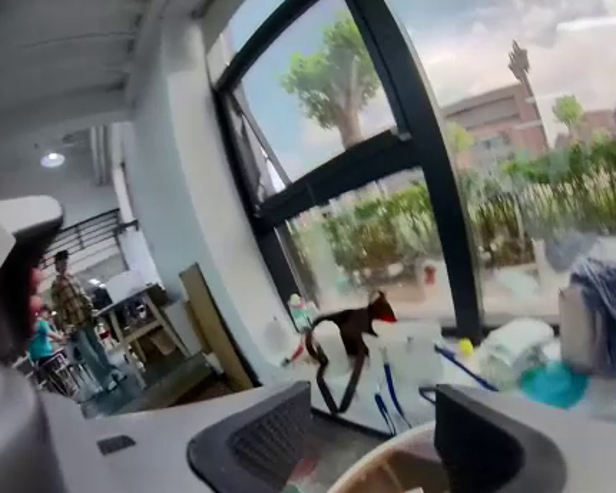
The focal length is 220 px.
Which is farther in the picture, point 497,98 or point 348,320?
point 348,320

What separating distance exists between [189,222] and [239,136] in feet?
1.638

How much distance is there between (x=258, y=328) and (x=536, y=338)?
1.113 m

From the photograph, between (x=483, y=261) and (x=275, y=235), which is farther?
(x=275, y=235)

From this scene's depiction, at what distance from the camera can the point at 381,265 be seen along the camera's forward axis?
2.939 feet

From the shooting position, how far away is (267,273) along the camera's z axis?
1149 millimetres

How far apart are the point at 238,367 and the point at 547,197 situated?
1756 millimetres

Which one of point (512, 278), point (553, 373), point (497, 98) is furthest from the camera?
point (512, 278)

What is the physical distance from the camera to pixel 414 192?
679 millimetres

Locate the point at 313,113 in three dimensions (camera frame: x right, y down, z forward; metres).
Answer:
(-0.002, -0.519, 0.812)

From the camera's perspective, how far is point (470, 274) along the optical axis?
0.467 metres

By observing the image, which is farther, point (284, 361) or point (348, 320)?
point (284, 361)

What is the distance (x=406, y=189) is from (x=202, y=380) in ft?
6.249

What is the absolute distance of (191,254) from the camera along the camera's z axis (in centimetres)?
125.5

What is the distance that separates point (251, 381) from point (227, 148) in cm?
139.1

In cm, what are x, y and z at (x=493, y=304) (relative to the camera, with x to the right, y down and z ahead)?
(58.4, 17.3, 50.4)

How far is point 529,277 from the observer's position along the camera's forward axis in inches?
15.80

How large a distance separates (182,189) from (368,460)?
1.240 m

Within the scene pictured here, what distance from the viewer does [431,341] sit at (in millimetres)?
436

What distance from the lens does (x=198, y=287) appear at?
138.1cm

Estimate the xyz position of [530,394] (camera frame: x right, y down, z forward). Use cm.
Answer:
(47.6, 32.3, 23.9)

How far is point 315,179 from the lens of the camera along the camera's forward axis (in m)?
0.803

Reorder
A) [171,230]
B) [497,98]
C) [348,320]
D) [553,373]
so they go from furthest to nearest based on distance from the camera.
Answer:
[171,230] → [348,320] → [497,98] → [553,373]
